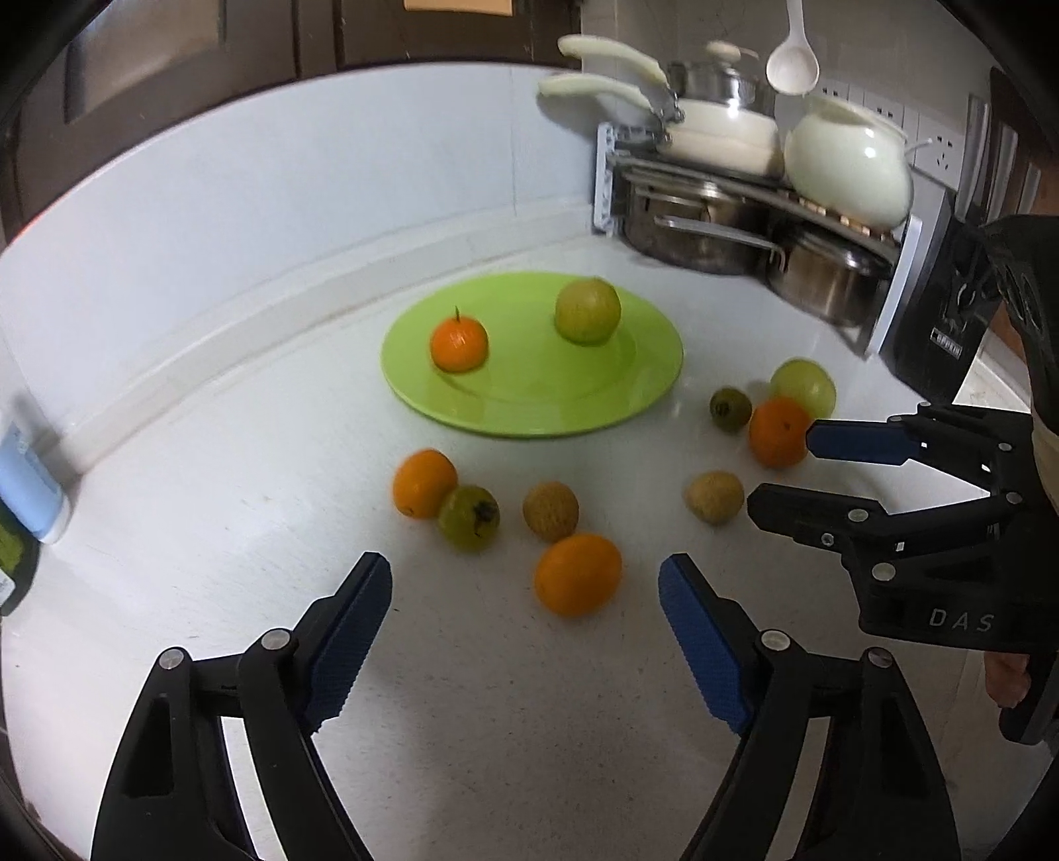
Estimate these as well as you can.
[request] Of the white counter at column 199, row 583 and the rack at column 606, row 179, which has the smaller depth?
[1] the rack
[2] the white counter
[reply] 2
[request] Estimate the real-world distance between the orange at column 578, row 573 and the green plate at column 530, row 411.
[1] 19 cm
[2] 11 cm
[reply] 2
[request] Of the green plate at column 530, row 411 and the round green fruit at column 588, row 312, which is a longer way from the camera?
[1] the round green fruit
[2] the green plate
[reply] 1
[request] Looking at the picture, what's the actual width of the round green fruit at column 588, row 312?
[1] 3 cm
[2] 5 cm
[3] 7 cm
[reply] 2
